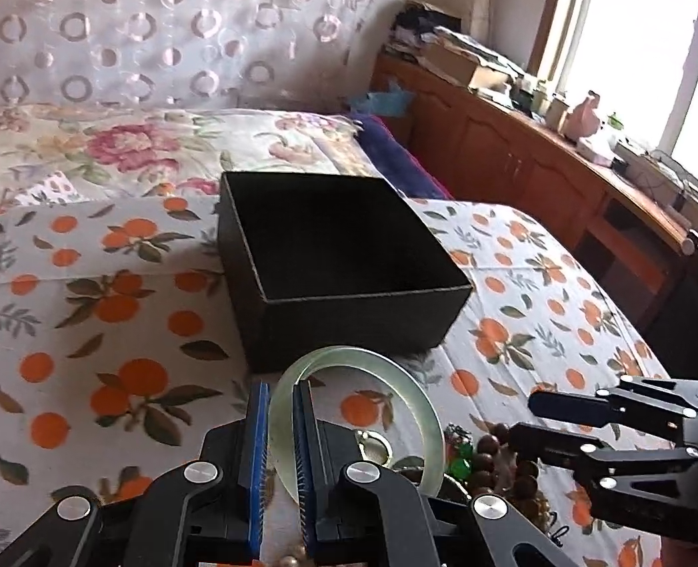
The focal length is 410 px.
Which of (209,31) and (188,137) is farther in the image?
(209,31)

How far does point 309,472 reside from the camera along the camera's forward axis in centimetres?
8.2

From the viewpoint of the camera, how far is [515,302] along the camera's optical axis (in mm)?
344

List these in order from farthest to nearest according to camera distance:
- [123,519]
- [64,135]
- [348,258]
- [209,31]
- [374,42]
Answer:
[374,42], [209,31], [64,135], [348,258], [123,519]

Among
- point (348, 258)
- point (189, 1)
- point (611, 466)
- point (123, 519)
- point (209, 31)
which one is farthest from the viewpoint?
point (209, 31)

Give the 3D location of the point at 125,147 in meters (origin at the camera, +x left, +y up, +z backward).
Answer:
(0.584, 0.372, -0.933)

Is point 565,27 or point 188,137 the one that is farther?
point 565,27

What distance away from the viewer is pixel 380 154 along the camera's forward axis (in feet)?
4.226

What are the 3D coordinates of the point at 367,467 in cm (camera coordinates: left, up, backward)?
(-0.5, -3.9, -8.1)

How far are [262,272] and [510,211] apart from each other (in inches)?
14.21

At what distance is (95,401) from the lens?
17.1 cm

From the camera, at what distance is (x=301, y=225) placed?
12.05 inches

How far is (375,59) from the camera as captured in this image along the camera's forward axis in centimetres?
208.7

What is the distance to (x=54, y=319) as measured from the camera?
197mm

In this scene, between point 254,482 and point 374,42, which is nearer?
point 254,482

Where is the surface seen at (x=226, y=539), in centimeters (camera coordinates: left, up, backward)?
(2.1, -4.7, -6.2)

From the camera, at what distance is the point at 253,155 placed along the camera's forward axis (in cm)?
105.1

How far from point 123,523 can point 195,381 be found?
0.145m

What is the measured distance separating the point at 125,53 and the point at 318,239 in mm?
1886

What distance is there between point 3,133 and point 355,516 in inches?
50.90

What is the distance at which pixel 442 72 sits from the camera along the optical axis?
1747 millimetres

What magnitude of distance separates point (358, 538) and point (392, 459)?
0.466 feet

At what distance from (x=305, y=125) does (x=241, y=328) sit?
1.235 meters
